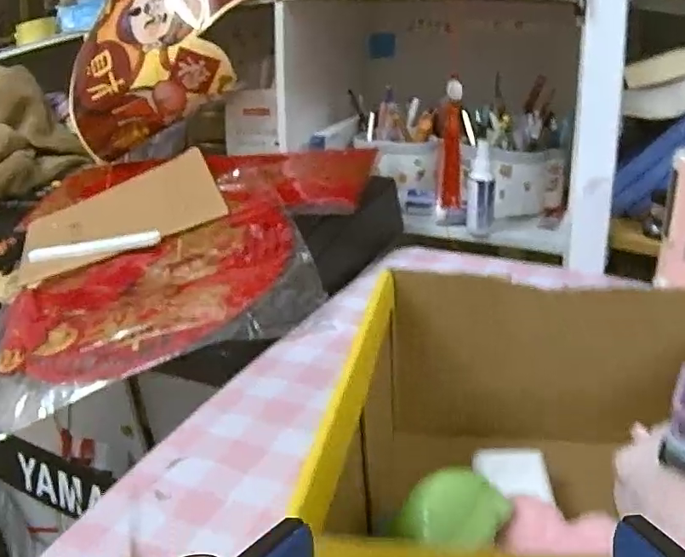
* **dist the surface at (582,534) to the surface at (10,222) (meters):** 0.867
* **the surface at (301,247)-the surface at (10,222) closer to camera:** surface at (301,247)
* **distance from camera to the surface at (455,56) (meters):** 0.928
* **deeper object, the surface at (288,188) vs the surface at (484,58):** surface at (484,58)
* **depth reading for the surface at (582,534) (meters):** 0.235
